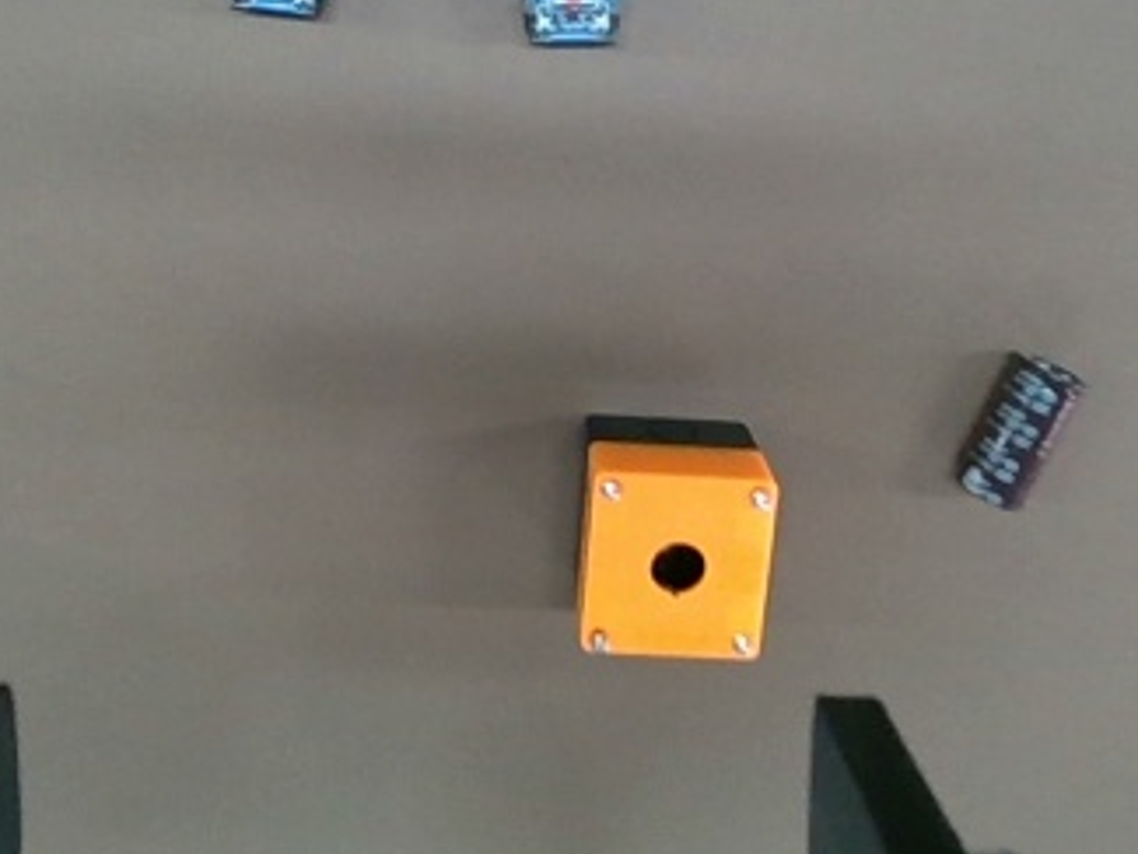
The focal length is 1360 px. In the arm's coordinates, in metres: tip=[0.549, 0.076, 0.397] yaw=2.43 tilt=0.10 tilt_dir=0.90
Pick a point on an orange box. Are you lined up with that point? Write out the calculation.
Orange box: at (684, 495)
Where the gripper would land: (476, 174)
Offset right in the picture ≈ 0.079 m
Offset up in the picture ≈ -0.118 m
Picture right, in the arm's axes = (cos(yaw), sin(yaw)) = (cos(2.43), sin(2.43)) = (-0.757, 0.653)
Picture up, in the arm's axes = (-sin(yaw), cos(yaw)) = (-0.653, -0.757)
Move = offset right · picture right + offset up · picture up = 0.079 · (-0.757, 0.653) + (-0.118) · (-0.653, -0.757) = (0.017, 0.141) m
Target = tip + move = (0.549, 0.076) + (0.017, 0.141) = (0.566, 0.217) m
Distance to move = √(0.017² + 0.141²) = 0.142 m
Lined up (within 0.02 m)? 0.142 ≥ 0.02, so no
